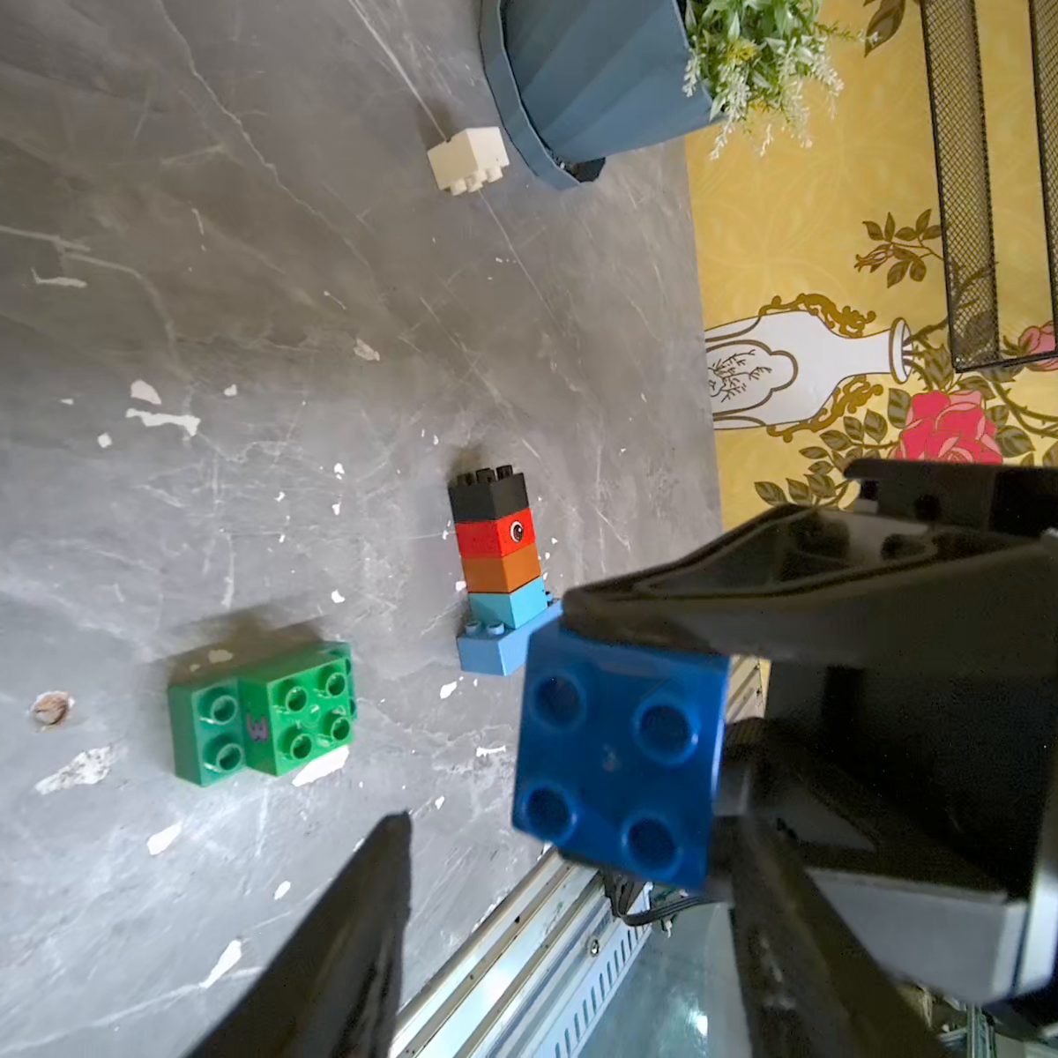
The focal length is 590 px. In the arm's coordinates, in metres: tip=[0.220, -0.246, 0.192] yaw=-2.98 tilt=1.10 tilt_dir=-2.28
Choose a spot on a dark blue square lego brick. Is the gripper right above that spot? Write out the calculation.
Dark blue square lego brick: pixel (619, 755)
Spot straight below the gripper: (561, 847)
Error right in the picture ≈ 0.004 m
Error up in the picture ≈ 0.013 m
Picture right, in the arm's axes = (cos(yaw), sin(yaw)) = (cos(-2.98), sin(-2.98)) = (-0.987, -0.161)
Picture up, in the arm's axes = (-sin(yaw), cos(yaw)) = (0.161, -0.987)
Move = error right × picture right + error up × picture up = 0.004 × (-0.987, -0.161) + 0.013 × (0.161, -0.987) = (-0.002, -0.013) m
New position = tip + move = (0.220, -0.246) + (-0.002, -0.013) = (0.218, -0.259) m
Distance to move = √((-0.002)² + (-0.013)²) = 0.013 m
Lined up (within 0.02 m)? 0.013 < 0.02, so yes
